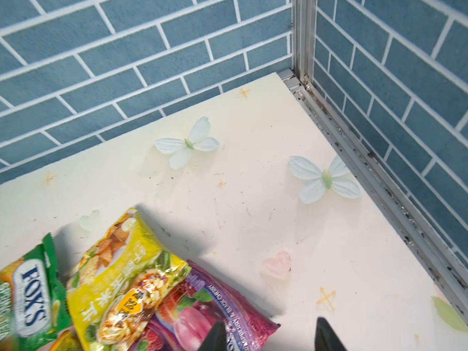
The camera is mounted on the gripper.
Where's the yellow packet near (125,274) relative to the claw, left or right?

left

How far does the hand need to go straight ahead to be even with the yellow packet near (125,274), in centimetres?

14.0

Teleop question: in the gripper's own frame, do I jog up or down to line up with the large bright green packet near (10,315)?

down

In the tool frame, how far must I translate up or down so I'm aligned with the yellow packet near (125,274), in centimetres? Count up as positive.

-10.3

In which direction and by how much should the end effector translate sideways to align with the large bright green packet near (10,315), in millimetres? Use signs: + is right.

-302

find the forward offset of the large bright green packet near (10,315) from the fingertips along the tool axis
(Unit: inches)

4.9

